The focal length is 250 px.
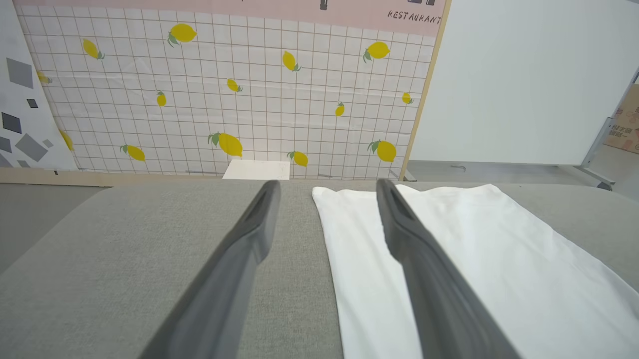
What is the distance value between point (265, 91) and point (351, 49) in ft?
1.001

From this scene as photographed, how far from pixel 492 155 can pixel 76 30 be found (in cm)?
170.5

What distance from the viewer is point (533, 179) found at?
4.122 feet

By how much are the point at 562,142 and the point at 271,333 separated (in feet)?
5.508

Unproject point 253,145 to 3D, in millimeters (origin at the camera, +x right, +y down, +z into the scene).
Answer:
(-238, -90, 894)

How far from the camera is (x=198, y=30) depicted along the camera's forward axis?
2.289ft

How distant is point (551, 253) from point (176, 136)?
3.289 ft

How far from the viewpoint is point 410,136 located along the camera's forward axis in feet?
3.028

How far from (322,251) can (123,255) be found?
0.224 m

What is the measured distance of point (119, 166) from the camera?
892 mm

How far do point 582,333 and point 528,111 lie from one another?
123.2 cm

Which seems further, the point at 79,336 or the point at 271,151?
the point at 271,151

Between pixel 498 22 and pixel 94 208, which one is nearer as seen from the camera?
pixel 94 208

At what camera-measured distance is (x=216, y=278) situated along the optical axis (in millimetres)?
66

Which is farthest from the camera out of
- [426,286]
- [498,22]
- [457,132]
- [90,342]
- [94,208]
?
[457,132]

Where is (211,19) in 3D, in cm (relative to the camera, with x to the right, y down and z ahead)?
(-30.6, -43.2, 68.7)

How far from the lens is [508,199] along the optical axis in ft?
1.363

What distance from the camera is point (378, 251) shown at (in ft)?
0.936

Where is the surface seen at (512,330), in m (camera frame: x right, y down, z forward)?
(0.179, 0.150, 0.213)

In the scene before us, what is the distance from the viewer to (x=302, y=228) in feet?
1.028

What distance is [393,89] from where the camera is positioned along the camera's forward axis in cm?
83.5

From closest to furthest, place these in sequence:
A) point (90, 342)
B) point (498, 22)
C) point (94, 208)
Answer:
point (90, 342), point (94, 208), point (498, 22)
